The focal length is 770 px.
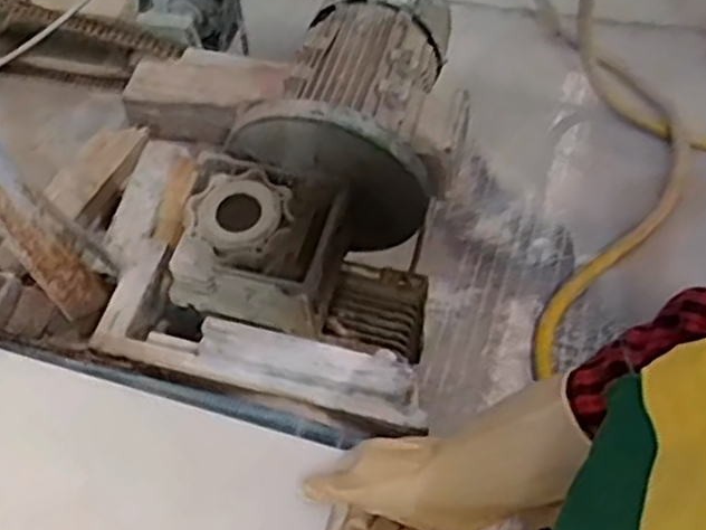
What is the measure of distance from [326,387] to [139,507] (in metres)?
0.19

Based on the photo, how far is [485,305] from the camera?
1.54 meters

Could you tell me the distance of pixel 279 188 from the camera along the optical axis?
678 millimetres

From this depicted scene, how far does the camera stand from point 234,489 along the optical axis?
61.6cm

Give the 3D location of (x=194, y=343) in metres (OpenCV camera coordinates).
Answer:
(-0.150, 0.075, 0.723)

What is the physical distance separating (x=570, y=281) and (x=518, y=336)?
0.466 ft

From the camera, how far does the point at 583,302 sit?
1.49m

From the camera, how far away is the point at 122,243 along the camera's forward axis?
936mm

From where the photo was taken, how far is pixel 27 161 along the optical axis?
1.86 metres

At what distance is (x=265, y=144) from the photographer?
675mm

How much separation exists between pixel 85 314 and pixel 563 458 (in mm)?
493

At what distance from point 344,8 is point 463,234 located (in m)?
0.92

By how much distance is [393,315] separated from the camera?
76.9 cm

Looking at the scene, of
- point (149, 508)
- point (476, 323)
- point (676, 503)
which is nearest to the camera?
point (676, 503)

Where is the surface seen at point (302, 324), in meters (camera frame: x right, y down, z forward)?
(-0.045, 0.052, 0.673)

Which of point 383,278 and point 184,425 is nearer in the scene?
point 184,425

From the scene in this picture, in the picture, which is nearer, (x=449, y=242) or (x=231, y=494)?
(x=231, y=494)

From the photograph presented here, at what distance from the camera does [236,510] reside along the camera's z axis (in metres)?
0.61

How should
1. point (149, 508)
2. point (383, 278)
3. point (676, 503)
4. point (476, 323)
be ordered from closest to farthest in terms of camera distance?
point (676, 503) < point (149, 508) < point (383, 278) < point (476, 323)

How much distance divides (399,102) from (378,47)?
2.30 inches

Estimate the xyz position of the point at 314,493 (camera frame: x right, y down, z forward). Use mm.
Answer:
(-30, 171, 584)

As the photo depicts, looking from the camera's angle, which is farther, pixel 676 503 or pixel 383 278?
pixel 383 278

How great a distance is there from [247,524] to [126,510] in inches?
3.75
